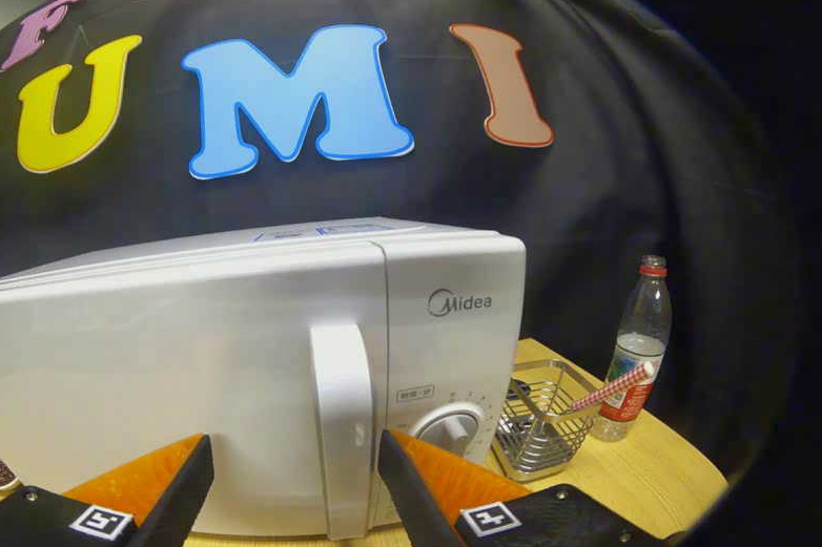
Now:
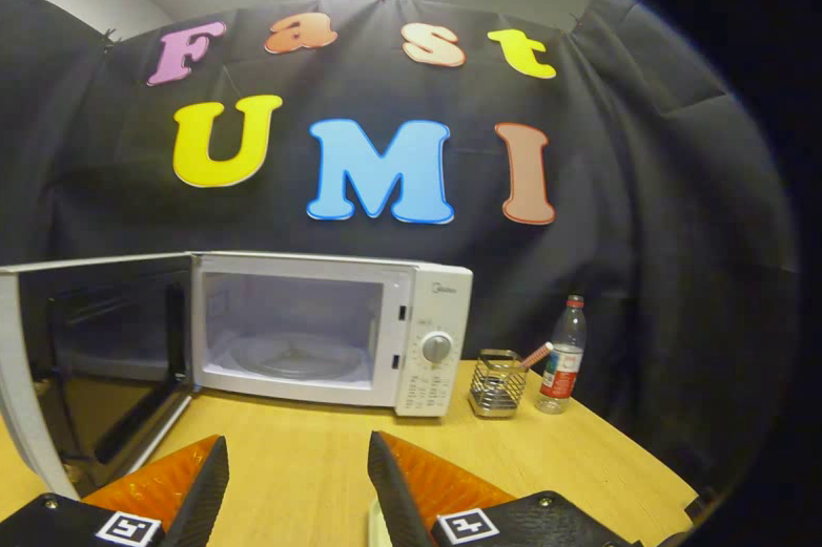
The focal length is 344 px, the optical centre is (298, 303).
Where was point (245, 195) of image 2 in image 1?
[106, 171]
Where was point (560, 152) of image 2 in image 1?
[541, 62]
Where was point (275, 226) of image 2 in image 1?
[149, 202]
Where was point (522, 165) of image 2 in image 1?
[498, 73]
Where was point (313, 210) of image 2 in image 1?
[199, 168]
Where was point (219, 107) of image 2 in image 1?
[66, 69]
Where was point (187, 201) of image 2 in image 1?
[41, 195]
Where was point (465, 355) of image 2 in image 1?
hidden
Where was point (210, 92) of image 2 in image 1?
[61, 57]
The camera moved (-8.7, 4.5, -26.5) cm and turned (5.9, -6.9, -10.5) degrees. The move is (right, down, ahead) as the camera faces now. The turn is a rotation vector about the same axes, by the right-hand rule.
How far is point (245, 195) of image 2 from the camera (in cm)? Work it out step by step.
Same point in image 1: (106, 171)
Lens distortion: too large to triangulate
Depth: about 77.8 cm
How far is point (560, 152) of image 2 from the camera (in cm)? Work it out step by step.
Same point in image 1: (541, 62)
Lens distortion: too large to triangulate
Depth: about 58.5 cm
